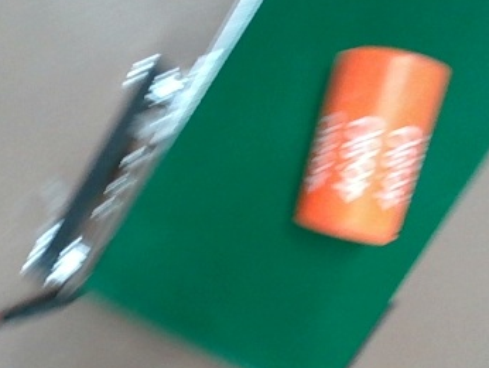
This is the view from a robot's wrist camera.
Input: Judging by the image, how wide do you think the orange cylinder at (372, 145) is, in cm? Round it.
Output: 5
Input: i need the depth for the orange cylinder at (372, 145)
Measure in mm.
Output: 249
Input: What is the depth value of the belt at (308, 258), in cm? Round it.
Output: 28
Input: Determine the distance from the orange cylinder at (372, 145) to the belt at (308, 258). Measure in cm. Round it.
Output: 7
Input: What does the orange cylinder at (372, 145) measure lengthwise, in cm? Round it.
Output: 9
